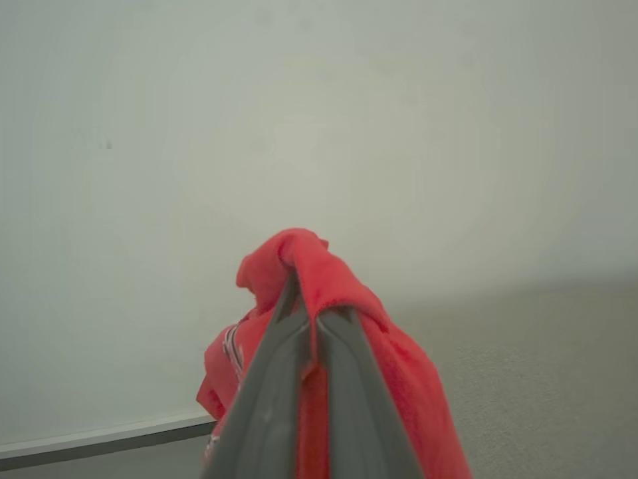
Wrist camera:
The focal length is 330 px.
<question>how far apart point x=187, y=198 and point x=425, y=50
In cm, please. Tell me briefly.</question>
<answer>Close to 31.5 cm.</answer>
<question>Out of point x=122, y=182 and point x=456, y=287, which one is the farther away? Tell me briefly.</question>
<answer>The more distant is point x=456, y=287.</answer>
<question>Please compute the straight-line distance between point x=456, y=287 and point x=172, y=282. In cm, please. Tell me briefly.</question>
<answer>roughly 40.1 cm</answer>
